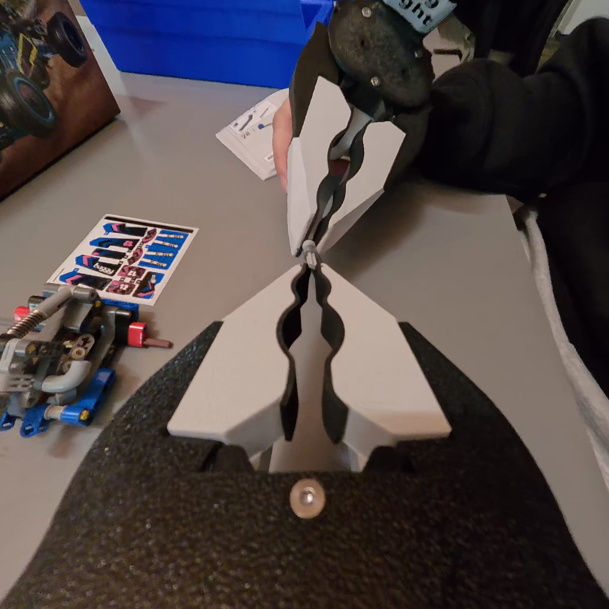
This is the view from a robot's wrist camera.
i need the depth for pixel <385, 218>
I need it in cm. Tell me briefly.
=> The distance between the lens and pixel <385, 218> is 25.6 centimeters.
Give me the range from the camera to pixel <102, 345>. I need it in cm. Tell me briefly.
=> Seen from the camera, pixel <102, 345> lies at a depth of 17.7 centimeters.
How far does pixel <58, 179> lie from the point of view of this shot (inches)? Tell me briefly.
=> In this image, the depth of pixel <58, 179> is roughly 11.0 inches.
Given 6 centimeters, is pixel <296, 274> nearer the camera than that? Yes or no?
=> no
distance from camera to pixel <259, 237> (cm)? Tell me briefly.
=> The camera is separated from pixel <259, 237> by 24.2 centimeters.
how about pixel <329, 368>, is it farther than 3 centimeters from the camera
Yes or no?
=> yes
